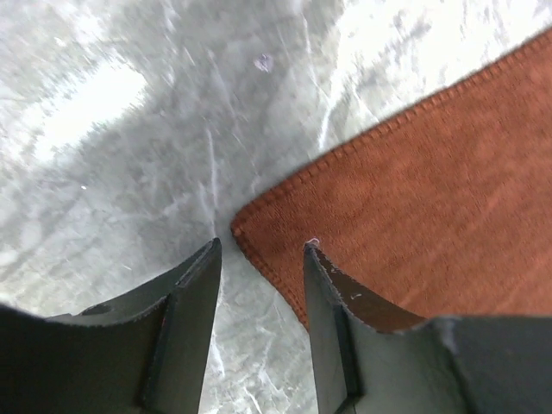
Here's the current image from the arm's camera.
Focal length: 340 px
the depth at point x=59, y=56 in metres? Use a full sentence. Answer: Seen from the camera, point x=59, y=56 lies at a depth of 0.111 m.
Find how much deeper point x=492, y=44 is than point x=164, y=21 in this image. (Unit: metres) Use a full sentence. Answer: The camera's distance to point x=492, y=44 is greater than its distance to point x=164, y=21 by 0.035 m.
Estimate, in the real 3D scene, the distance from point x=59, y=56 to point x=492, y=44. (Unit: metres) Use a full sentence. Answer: Between point x=59, y=56 and point x=492, y=44, the distance is 0.175 m.
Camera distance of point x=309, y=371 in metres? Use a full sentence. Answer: The scene depth at point x=309, y=371 is 0.200 m.
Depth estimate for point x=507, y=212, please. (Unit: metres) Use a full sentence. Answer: Point x=507, y=212 appears at a camera distance of 0.189 m.
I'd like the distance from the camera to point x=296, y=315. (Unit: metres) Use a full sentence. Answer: From where the picture was taken, point x=296, y=315 is about 0.181 m away.
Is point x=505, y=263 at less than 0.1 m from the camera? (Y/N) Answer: N
